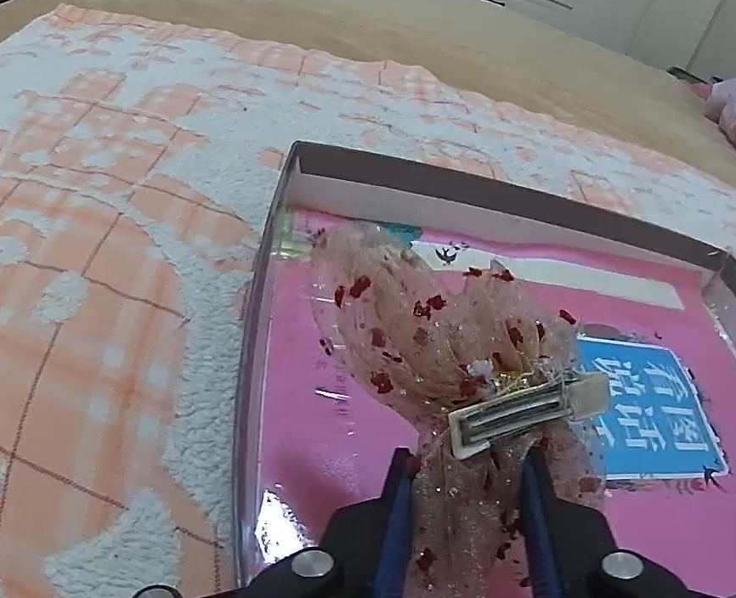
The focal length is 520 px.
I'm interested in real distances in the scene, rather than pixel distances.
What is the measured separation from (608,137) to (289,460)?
543 mm

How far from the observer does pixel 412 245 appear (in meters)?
0.270

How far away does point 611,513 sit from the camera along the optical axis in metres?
0.170

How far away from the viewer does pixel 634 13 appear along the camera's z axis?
7.196ft

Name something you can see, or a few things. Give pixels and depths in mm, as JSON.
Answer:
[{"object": "sheer pink hair bow", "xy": [461, 344], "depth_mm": 122}, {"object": "shallow cardboard box", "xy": [512, 208], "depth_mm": 284}, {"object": "pink printed sheet", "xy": [333, 412], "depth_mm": 184}]

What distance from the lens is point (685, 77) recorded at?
1865 millimetres

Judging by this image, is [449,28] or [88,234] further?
[449,28]

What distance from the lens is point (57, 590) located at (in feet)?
0.371

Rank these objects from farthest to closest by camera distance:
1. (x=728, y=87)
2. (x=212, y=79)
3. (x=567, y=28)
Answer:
(x=567, y=28)
(x=728, y=87)
(x=212, y=79)

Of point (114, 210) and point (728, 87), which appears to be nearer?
point (114, 210)

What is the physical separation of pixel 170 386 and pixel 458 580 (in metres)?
0.121

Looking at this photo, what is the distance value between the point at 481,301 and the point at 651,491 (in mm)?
130

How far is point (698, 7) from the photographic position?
210.2 centimetres

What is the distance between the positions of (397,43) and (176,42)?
29.6 cm

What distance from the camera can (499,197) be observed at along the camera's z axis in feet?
0.918

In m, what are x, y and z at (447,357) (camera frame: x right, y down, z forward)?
(0.019, 0.014, 0.121)

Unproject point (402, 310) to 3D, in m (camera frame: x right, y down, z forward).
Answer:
(0.008, 0.003, 0.128)

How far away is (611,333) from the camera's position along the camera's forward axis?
0.258 metres
